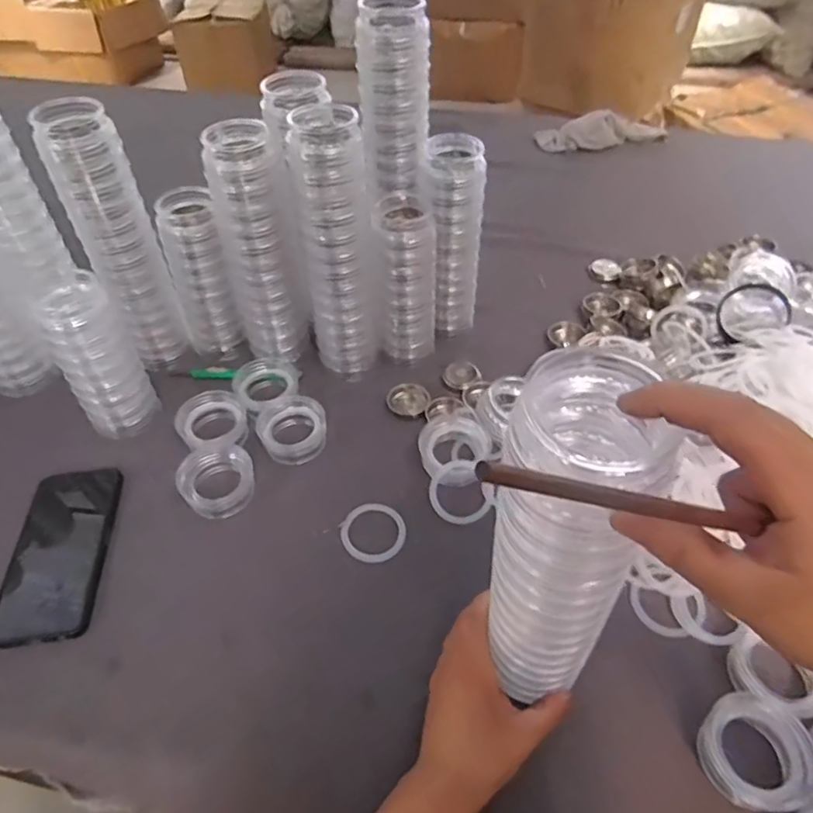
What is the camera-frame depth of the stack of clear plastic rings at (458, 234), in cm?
65.7
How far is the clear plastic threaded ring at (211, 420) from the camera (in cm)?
60.5
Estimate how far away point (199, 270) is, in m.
0.623
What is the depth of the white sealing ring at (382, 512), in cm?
53.4
